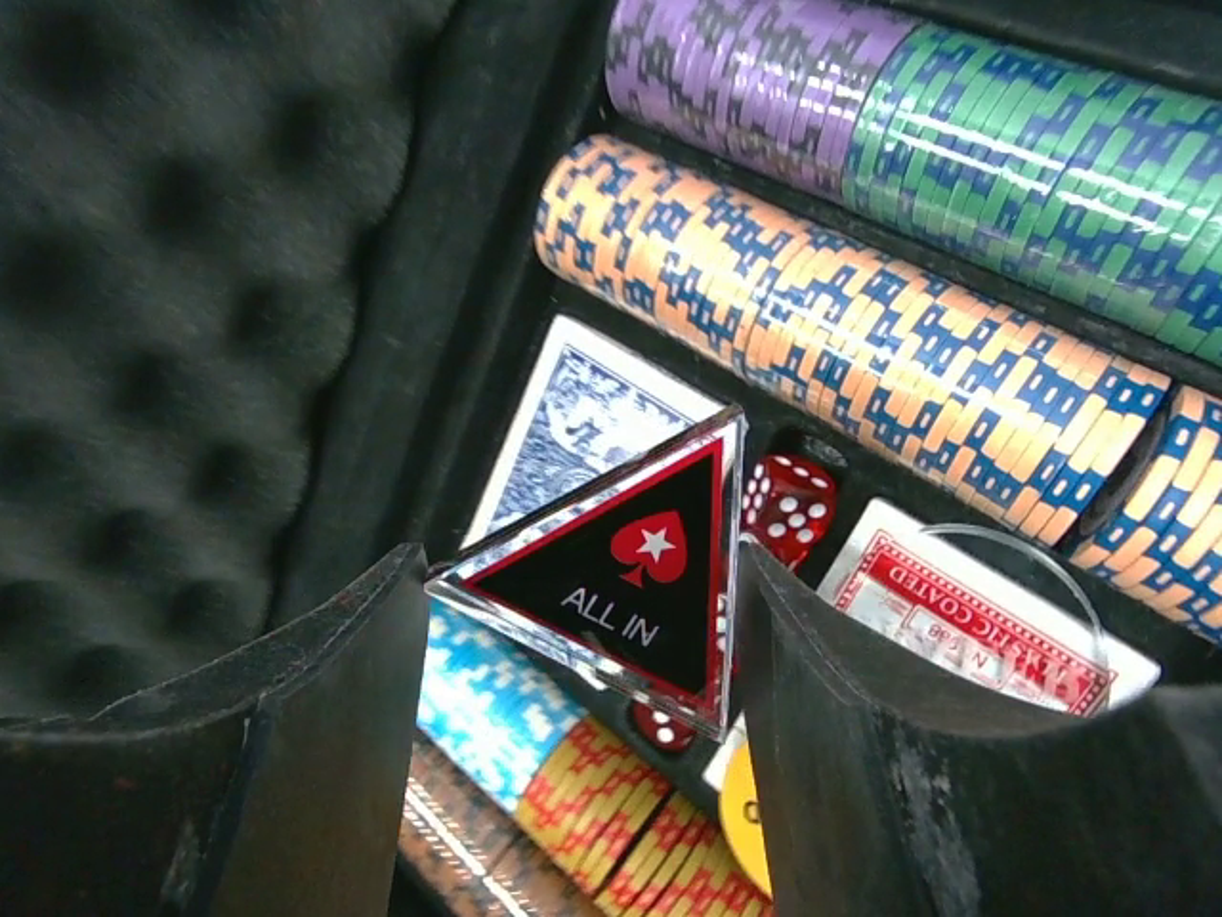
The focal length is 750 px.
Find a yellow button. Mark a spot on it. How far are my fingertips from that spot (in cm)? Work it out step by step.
Where the fingertips would meet: at (585, 562), depth ≈ 14.9 cm
Yellow button: at (739, 803), depth ≈ 18.8 cm
Ahead = object depth - fingertip depth = 18.8 - 14.9 = 3.9 cm
Right of the fingertips ≈ 3.7 cm
Down from the fingertips ≈ 6.6 cm
Distance = sqrt(ahead^2 + right^2 + down^2) = sqrt(3.9^2 + 3.7^2 + 6.6^2) = 8.5 cm
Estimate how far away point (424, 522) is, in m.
0.234
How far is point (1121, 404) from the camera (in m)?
0.132
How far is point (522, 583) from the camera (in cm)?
13.7
